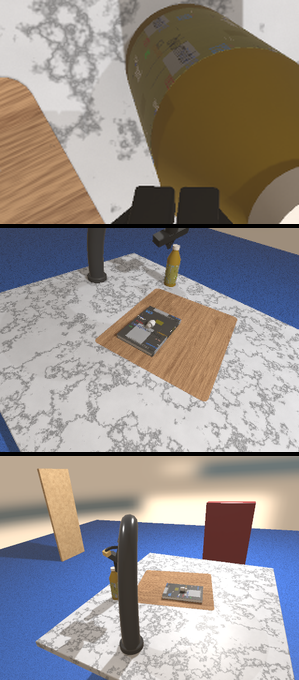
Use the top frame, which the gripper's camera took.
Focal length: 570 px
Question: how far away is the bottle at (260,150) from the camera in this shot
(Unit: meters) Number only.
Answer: 0.137

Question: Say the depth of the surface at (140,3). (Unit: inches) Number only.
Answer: 10.7

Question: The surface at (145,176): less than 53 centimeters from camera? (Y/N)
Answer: Y

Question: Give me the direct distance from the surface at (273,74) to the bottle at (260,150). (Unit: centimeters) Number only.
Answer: 2.7

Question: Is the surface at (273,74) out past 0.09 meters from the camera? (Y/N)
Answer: Y

